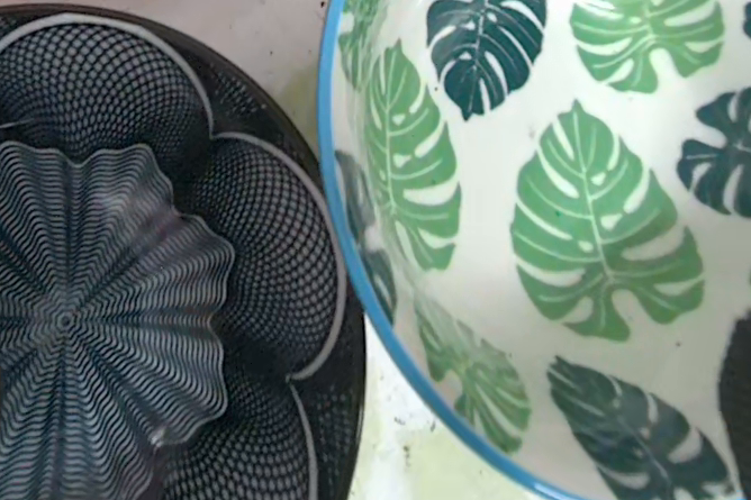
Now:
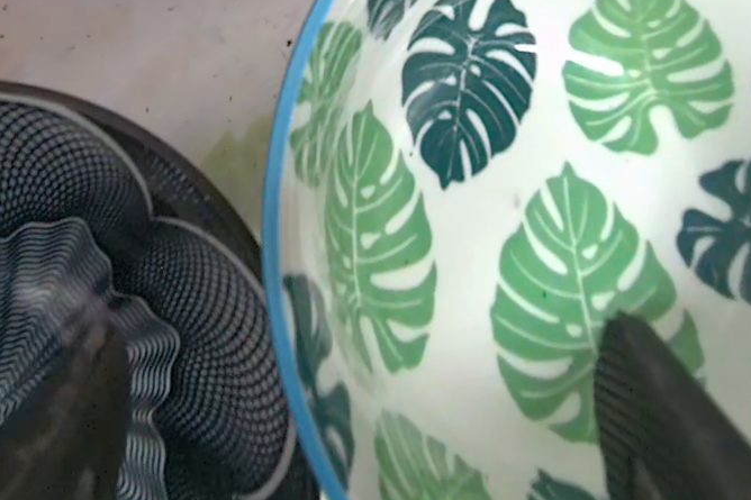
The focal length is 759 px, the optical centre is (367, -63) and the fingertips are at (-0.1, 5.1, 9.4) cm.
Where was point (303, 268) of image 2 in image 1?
[352, 152]
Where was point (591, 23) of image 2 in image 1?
out of view
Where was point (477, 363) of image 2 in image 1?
[499, 270]
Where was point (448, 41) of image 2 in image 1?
out of view
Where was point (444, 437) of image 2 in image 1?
[472, 323]
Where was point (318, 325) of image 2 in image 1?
[364, 201]
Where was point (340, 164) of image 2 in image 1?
[374, 91]
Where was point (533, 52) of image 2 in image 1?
[543, 1]
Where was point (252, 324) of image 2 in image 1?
[303, 219]
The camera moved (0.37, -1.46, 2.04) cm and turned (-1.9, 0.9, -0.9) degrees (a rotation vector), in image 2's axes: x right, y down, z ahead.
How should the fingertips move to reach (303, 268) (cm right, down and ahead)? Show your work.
In image 1: (352, 152)
Lens distortion: small
Corrected for the turn = (352, 152) rotated by (1.9, -0.9, 0.9) degrees = (337, 125)
Disparity in y = 125 - 268 = -143 px
Pixels from centre = 125 - (-63) = 188 px
Depth = (focal length · move down - pixels from centre · move ahead) / disparity = (759 · (-1.46) - 188 · 2.04) / (-143) = (-1108.14 - 383.52) / (-143) = -1491.66 / (-143) = 10.4 cm
Right of the camera ≈ -0.9 cm
Down from the camera ≈ 4.2 cm
Offset = (right, down, depth) - fingertips = (-0.9, 4.2, 10.4) - (-0.1, 5.1, 9.4) = (-0.8, -0.9, 1.0) cm
Between the fingers? maybe
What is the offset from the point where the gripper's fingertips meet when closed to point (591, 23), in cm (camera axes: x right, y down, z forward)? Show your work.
In image 1: out of view, so can't triangulate
Depth ≈ 17.1 cm
Right of the camera = (x - centre x) · depth / focal length = (591 - 367) · 17.1 / 759 = 5.0 cm
Down from the camera = (y - centre y) · depth / focal length = (23 - (-63)) · 17.1 / 759 = 1.9 cm
Offset = (right, down, depth) - fingertips = (5.0, 1.9, 17.1) - (-0.1, 5.1, 9.4) = (5.1, -3.2, 7.7) cm
Between the fingers? no
